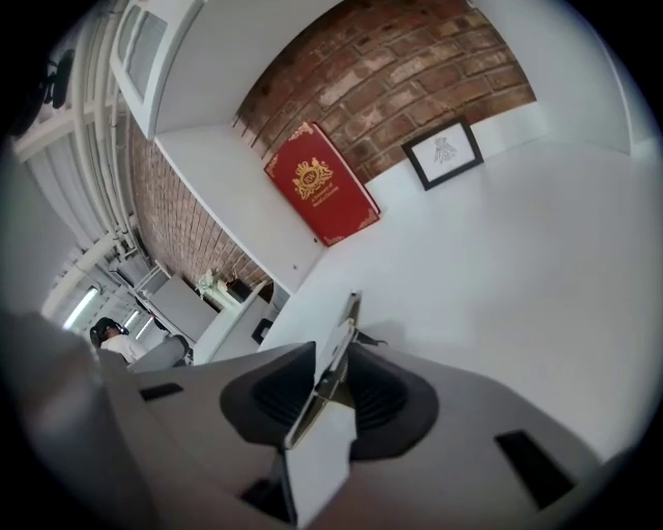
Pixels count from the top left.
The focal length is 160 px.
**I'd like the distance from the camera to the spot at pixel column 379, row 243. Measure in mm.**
approx. 273 millimeters

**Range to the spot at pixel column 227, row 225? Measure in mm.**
approx. 273 millimeters

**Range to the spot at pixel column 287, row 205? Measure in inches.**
approx. 16.3 inches

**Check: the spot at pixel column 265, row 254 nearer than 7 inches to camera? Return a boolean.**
false

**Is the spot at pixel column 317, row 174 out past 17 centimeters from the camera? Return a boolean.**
true

